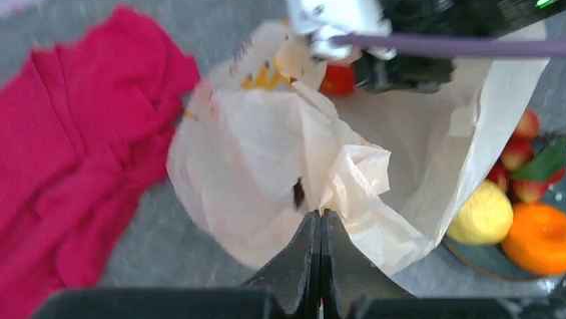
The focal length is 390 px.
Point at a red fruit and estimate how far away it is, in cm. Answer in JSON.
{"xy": [517, 153], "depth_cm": 44.7}
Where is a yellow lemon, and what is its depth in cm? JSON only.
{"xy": [484, 220], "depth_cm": 39.9}
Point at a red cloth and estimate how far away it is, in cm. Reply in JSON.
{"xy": [92, 106], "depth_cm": 44.0}
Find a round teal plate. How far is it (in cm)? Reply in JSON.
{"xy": [488, 259], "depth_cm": 45.6}
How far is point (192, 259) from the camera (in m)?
0.422
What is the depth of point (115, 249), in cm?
41.4
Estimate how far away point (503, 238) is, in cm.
42.7
